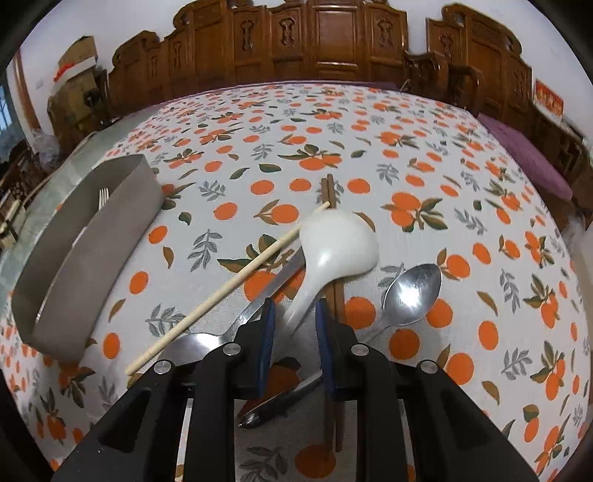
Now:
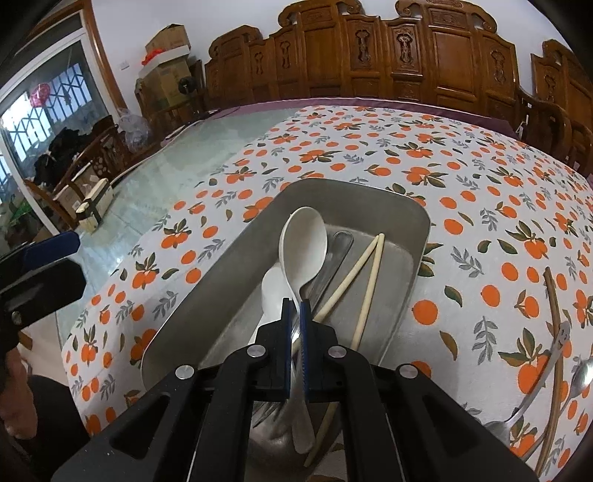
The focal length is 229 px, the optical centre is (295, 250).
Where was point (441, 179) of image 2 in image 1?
[232, 134]
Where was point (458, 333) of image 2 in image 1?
[179, 248]
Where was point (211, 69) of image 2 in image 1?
[113, 77]
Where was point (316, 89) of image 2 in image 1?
[203, 84]
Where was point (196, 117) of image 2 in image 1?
[99, 127]
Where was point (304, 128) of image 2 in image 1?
[155, 123]
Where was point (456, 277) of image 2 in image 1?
[195, 205]
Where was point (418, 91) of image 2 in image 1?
[299, 70]
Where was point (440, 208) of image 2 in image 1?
[212, 157]
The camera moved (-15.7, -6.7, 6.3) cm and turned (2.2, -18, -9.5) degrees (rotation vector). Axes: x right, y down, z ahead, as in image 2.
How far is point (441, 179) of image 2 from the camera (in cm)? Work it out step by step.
Match in image 1: (232, 134)
Lens distortion: too large to triangulate
Depth ≈ 24.0 cm
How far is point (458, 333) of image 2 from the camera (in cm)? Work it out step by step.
Match in image 1: (179, 248)
Lens distortion: too large to triangulate
Depth ≈ 12.9 cm
